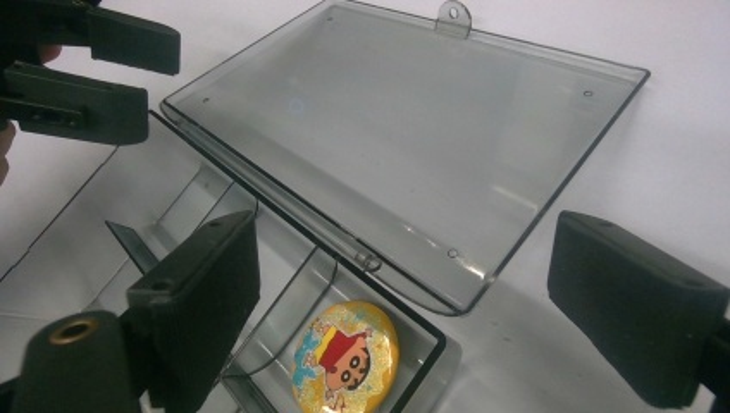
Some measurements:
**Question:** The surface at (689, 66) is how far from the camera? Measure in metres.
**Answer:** 0.144 m

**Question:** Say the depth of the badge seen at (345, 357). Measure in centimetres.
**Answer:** 13.3 cm

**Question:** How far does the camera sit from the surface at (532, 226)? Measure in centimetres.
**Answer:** 14.2 cm

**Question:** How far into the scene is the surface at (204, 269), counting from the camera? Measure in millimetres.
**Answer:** 71 mm

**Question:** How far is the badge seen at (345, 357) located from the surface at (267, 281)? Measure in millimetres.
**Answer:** 58 mm

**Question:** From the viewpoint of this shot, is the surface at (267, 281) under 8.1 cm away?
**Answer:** Nope

